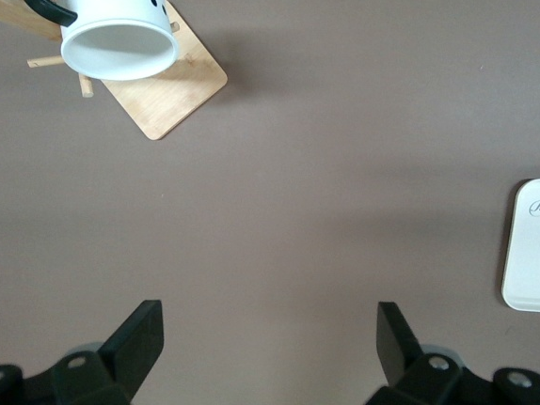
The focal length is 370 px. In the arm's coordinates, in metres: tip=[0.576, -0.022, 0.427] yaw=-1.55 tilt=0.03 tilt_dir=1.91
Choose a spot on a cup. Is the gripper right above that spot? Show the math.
Cup: at (108, 9)
Where the gripper would land: (294, 195)
Offset right in the image ≈ -0.128 m
Offset up in the image ≈ 0.183 m
Image right, in the arm's axes = (cos(yaw), sin(yaw)) = (cos(-1.55), sin(-1.55)) = (0.021, -1.000)
Image up, in the arm's axes = (-sin(yaw), cos(yaw)) = (1.000, 0.021)
Move = offset right · image right + offset up · image up = -0.128 · (0.021, -1.000) + 0.183 · (1.000, 0.021) = (0.180, 0.132) m
Goal = tip + move = (0.576, -0.022) + (0.180, 0.132) = (0.756, 0.110) m
Length of the move = √(0.180² + 0.132²) = 0.223 m
Lined up (within 0.02 m)? 0.223 ≥ 0.02, so no
